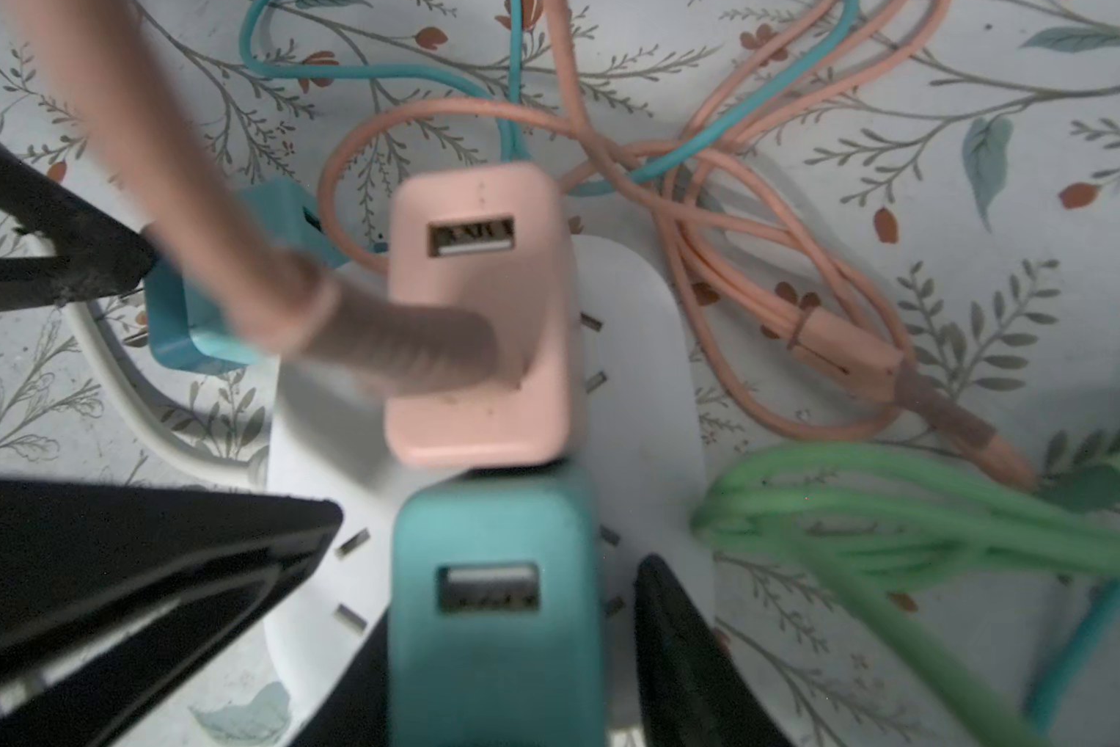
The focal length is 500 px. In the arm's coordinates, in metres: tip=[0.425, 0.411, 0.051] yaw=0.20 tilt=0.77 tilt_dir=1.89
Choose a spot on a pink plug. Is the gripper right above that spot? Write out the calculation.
Pink plug: at (481, 406)
Spot straight below the gripper: (538, 582)
Offset right in the picture ≈ -0.003 m
Offset up in the picture ≈ 0.027 m
Picture right, in the arm's axes = (cos(yaw), sin(yaw)) = (cos(0.20), sin(0.20)) = (0.980, 0.199)
Picture up, in the arm's axes = (-sin(yaw), cos(yaw)) = (-0.199, 0.980)
Move = offset right × picture right + offset up × picture up = -0.003 × (0.980, 0.199) + 0.027 × (-0.199, 0.980) = (-0.008, 0.026) m
Target = tip + move = (0.425, 0.411) + (-0.008, 0.026) = (0.417, 0.437) m
Length of the move = √((-0.008)² + 0.026²) = 0.027 m
Lined up (within 0.02 m)? 0.027 ≥ 0.02, so no
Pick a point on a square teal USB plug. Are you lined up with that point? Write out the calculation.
Square teal USB plug: at (493, 573)
Spot straight below the gripper: (538, 582)
Offset right in the picture ≈ -0.001 m
Offset up in the picture ≈ 0.008 m
Picture right, in the arm's axes = (cos(yaw), sin(yaw)) = (cos(0.20), sin(0.20)) = (0.980, 0.199)
Picture up, in the arm's axes = (-sin(yaw), cos(yaw)) = (-0.199, 0.980)
Move = offset right × picture right + offset up × picture up = -0.001 × (0.980, 0.199) + 0.008 × (-0.199, 0.980) = (-0.003, 0.008) m
Target = tip + move = (0.425, 0.411) + (-0.003, 0.008) = (0.422, 0.419) m
Length of the move = √((-0.003)² + 0.008²) = 0.009 m
Lined up (within 0.02 m)? 0.009 < 0.02, so yes
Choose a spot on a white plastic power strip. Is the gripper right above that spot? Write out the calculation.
White plastic power strip: at (639, 343)
Spot straight below the gripper: (538, 582)
Offset right in the picture ≈ 0.022 m
Offset up in the picture ≈ 0.043 m
Picture right, in the arm's axes = (cos(yaw), sin(yaw)) = (cos(0.20), sin(0.20)) = (0.980, 0.199)
Picture up, in the arm's axes = (-sin(yaw), cos(yaw)) = (-0.199, 0.980)
Move = offset right × picture right + offset up × picture up = 0.022 × (0.980, 0.199) + 0.043 × (-0.199, 0.980) = (0.013, 0.047) m
Target = tip + move = (0.425, 0.411) + (0.013, 0.047) = (0.438, 0.458) m
Length of the move = √(0.013² + 0.047²) = 0.049 m
Lined up (within 0.02 m)? 0.049 ≥ 0.02, so no
